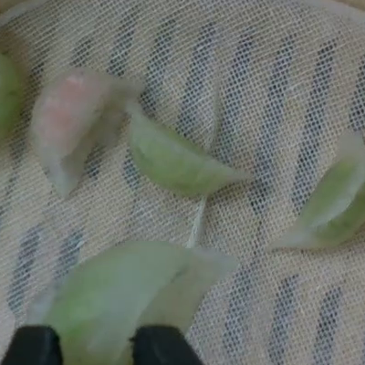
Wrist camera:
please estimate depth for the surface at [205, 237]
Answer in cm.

The camera is 27.1 cm from the surface at [205, 237].

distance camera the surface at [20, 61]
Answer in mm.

I'd say 267 mm.

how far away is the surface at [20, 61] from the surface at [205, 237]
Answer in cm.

Around 8.3 cm.

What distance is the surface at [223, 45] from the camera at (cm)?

The camera is 28.4 cm from the surface at [223, 45].

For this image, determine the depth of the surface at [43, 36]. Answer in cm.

The surface at [43, 36] sits about 26.8 cm away.

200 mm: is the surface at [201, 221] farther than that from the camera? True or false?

True

